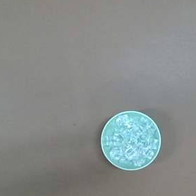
the ice near <131, 139> width: 4 inches
the ice near <131, 139> observed depth: 24 inches
